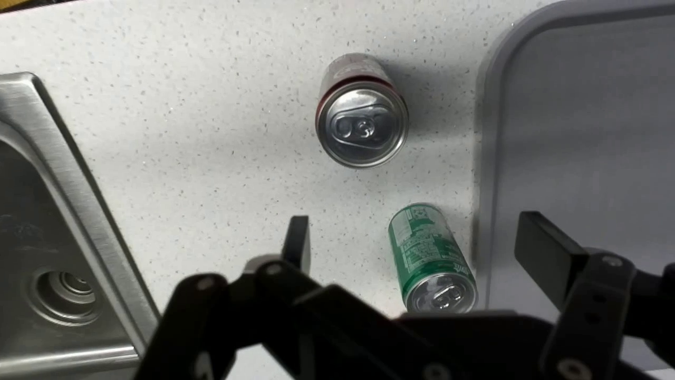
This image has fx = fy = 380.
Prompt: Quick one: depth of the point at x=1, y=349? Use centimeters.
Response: 60 cm

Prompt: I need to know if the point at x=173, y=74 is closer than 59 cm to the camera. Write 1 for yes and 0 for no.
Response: 1

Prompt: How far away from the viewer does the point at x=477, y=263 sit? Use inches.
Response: 15 in

